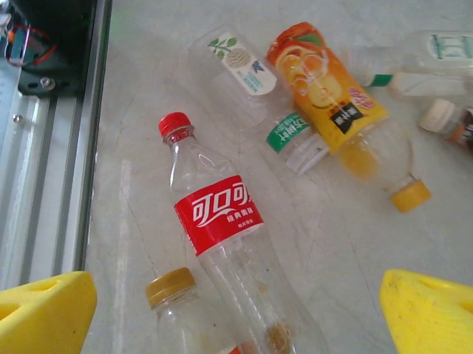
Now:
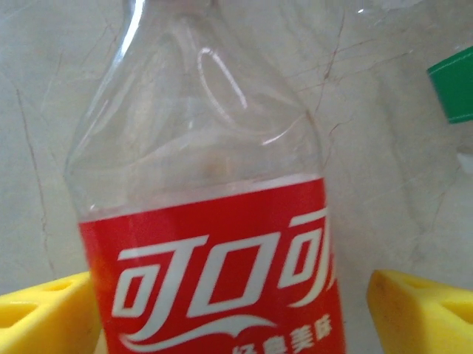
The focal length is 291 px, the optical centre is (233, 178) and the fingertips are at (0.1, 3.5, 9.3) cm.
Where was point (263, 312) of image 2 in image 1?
[232, 207]
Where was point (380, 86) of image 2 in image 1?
[259, 151]
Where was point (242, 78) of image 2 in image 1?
[212, 158]
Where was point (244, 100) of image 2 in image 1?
[213, 164]
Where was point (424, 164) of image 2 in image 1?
[283, 171]
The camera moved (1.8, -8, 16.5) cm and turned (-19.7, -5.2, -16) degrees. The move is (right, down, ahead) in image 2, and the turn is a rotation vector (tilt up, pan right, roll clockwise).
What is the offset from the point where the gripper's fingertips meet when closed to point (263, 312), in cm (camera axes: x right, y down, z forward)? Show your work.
In image 1: (232, 207)
Lens distortion: small
Corrected for the turn = (232, 207) rotated by (19.7, 5.2, 16) degrees = (265, 109)
Parallax in y = 109 - 312 = -203 px
Pixels from centre = 109 - 178 = -69 px
Depth = (focal length * move down - pixels from centre * move ahead) / parallax = (291 * (-8) - (-69) * 16.5) / (-203) = (-2328 - (-1138.5)) / (-203) = -1189.5 / (-203) = 5.9 cm
Right of the camera = (x - centre x) * depth / focal length = (263 - 233) * 5.9 / 291 = 0.6 cm
Down from the camera = (y - centre y) * depth / focal length = (312 - 178) * 5.9 / 291 = 2.7 cm
From the fingertips = (right, down, depth) - fingertips = (0.6, 2.7, 5.9) - (0.1, 3.5, 9.3) = (0.5, -0.8, -3.4) cm
Would the fingertips close on that exact spot? no
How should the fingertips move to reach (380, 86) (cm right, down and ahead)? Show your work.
In image 1: (259, 151)
Lens distortion: small
Corrected for the turn = (259, 151) rotated by (19.7, 5.2, 16) degrees = (312, 56)
Parallax in x = 312 - 380 = -68 px
Pixels from centre = 312 - 233 = 79 px
Depth = (focal length * move right - pixels from centre * move ahead) / parallax = (291 * 1.8 - 79 * 16.5) / (-68) = (523.8 - 1303.5) / (-68) = -779.7 / (-68) = 11.5 cm
Right of the camera = (x - centre x) * depth / focal length = (380 - 233) * 11.5 / 291 = 5.8 cm
Down from the camera = (y - centre y) * depth / focal length = (86 - 178) * 11.5 / 291 = -3.6 cm
From the fingertips = (right, down, depth) - fingertips = (5.8, -3.6, 11.5) - (0.1, 3.5, 9.3) = (5.7, -7.1, 2.2) cm
Would the fingertips close on that exact spot? no
